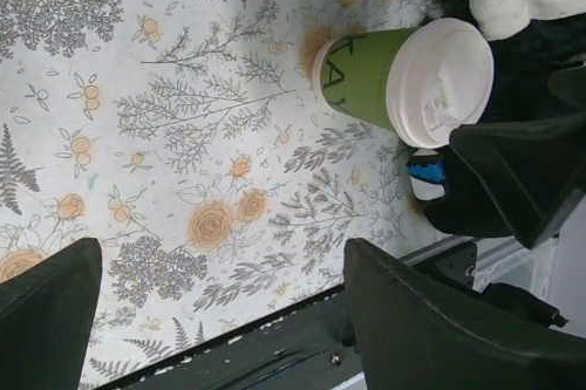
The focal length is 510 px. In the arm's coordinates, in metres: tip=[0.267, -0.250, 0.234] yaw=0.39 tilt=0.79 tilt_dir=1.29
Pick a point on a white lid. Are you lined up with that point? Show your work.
White lid: at (442, 73)
Spot straight below the gripper: (48, 127)
Error right in the picture ≈ 0.232 m
Error up in the picture ≈ 0.034 m
Picture right, in the arm's axes = (cos(yaw), sin(yaw)) = (cos(0.39), sin(0.39)) = (0.925, 0.380)
Picture up, in the arm's axes = (-sin(yaw), cos(yaw)) = (-0.380, 0.925)
Move = error right * picture right + error up * picture up = 0.232 * (0.925, 0.380) + 0.034 * (-0.380, 0.925) = (0.202, 0.120) m
Goal = tip + move = (0.267, -0.250) + (0.202, 0.120) = (0.469, -0.130) m
Distance to move = sqrt(0.202^2 + 0.120^2) = 0.235 m
Lined up (within 0.02 m)? 0.235 >= 0.02, so no
